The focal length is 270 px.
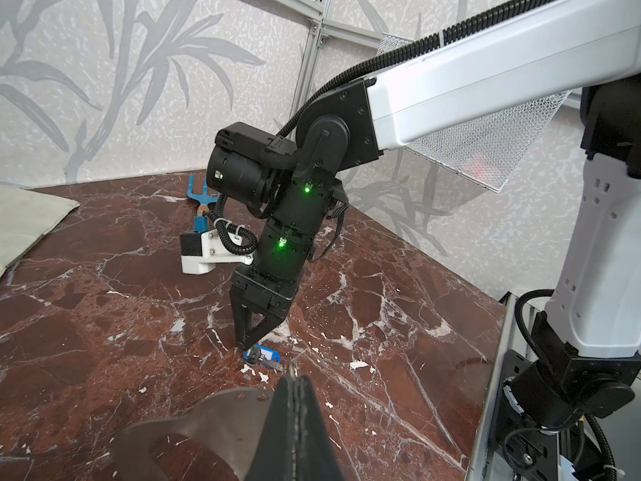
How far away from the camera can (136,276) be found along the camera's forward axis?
35.9 centimetres

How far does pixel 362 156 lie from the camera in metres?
0.23

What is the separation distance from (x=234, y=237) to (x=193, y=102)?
475 millimetres

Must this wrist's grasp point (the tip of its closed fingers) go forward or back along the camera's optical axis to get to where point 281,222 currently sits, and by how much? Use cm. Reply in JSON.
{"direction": "forward", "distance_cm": 17.8}

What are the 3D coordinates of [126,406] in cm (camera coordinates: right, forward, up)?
(-19.0, 24.6, -15.1)

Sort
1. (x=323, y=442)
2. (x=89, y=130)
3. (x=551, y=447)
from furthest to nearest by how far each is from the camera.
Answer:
(x=89, y=130), (x=551, y=447), (x=323, y=442)

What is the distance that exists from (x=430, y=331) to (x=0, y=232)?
2.149 feet

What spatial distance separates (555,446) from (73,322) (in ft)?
1.99

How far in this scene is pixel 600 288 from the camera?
285 millimetres

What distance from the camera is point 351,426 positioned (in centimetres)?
31.1

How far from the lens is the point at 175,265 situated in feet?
1.31

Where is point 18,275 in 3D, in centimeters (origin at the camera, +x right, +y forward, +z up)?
(-37.7, 30.0, -4.1)

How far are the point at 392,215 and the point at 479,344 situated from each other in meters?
0.39

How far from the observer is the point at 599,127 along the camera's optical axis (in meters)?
0.26

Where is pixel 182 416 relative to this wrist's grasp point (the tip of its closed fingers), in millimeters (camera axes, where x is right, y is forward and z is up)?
(-125, 153, -109)

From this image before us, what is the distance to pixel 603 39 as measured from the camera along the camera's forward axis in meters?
0.20

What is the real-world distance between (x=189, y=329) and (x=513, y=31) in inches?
15.93

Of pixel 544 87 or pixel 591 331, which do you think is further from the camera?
pixel 591 331

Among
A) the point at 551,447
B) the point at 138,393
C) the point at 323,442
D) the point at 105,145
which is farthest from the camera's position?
the point at 105,145

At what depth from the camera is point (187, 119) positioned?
24.38 inches

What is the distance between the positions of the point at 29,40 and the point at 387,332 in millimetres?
698

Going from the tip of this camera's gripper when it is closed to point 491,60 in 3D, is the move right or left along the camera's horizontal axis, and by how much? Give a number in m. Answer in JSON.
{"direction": "right", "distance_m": 0.129}

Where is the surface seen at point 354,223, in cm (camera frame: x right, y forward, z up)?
(8.2, 70.3, 4.0)

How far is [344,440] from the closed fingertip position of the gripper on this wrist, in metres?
0.26

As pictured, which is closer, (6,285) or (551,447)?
(6,285)

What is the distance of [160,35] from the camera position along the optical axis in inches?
19.63
